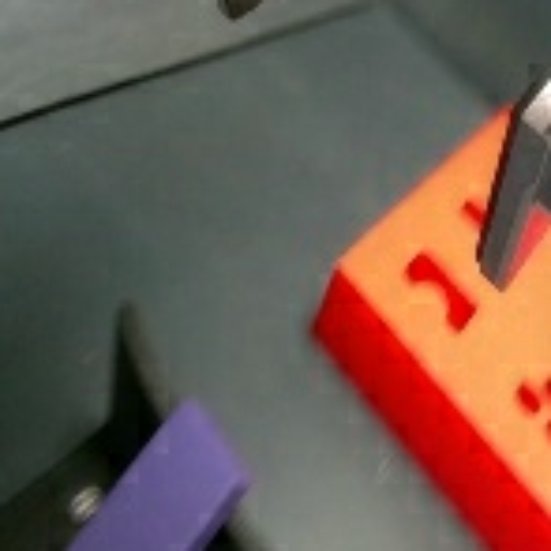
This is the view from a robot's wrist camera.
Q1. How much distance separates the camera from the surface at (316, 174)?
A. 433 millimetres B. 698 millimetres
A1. A. 433 millimetres

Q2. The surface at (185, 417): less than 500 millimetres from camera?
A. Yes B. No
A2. A. Yes

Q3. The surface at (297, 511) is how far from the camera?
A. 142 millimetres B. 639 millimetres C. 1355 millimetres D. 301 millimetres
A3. D. 301 millimetres

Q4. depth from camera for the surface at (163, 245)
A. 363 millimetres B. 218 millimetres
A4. A. 363 millimetres

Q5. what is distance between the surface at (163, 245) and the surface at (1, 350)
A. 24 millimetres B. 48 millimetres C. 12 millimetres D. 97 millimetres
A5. D. 97 millimetres

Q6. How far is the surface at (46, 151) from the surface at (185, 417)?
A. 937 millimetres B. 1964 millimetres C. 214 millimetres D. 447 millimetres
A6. C. 214 millimetres

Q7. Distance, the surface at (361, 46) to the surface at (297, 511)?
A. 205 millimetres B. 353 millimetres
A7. B. 353 millimetres

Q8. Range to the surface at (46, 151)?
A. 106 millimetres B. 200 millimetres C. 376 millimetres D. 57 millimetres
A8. C. 376 millimetres

